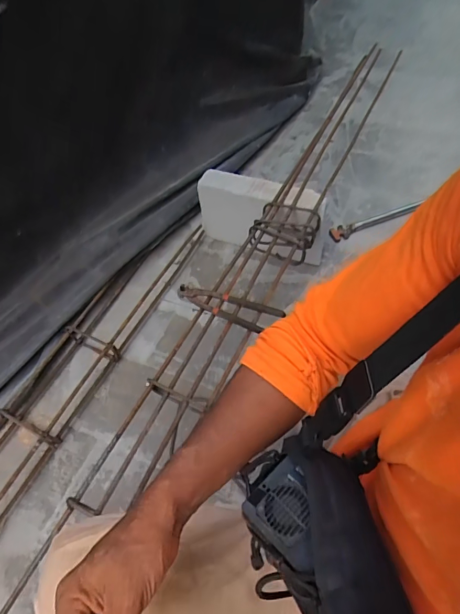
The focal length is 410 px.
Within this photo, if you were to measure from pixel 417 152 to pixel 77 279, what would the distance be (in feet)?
3.937

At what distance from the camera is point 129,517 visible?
1.149 feet

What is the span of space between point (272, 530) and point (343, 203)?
109.9 cm

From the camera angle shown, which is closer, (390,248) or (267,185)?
(390,248)

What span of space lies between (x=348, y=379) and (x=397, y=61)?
64.20 inches

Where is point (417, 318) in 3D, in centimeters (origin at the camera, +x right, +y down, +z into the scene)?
(13.7, 0.9, 29.7)

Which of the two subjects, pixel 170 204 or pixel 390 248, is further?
pixel 170 204

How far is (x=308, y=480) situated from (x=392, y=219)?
3.356 ft

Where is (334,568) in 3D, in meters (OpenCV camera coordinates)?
(0.078, 0.196, 0.305)

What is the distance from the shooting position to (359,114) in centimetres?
156.6

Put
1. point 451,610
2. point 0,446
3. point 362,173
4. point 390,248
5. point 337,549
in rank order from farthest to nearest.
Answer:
point 362,173, point 0,446, point 390,248, point 337,549, point 451,610

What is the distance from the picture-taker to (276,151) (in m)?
1.464

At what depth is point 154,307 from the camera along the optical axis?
1092 mm

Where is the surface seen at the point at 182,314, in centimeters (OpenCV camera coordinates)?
(-12.6, 1.9, 107.2)

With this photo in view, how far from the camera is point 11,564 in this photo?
0.767m

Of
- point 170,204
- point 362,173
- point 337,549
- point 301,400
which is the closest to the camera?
point 337,549

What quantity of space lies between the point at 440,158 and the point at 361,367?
1.294 metres

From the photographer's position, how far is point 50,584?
0.470 m

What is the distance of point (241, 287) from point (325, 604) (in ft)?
2.874

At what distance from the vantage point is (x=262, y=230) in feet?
3.101

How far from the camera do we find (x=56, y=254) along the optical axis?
3.676 ft

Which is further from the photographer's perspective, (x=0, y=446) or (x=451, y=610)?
(x=0, y=446)

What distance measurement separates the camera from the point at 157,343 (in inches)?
40.63
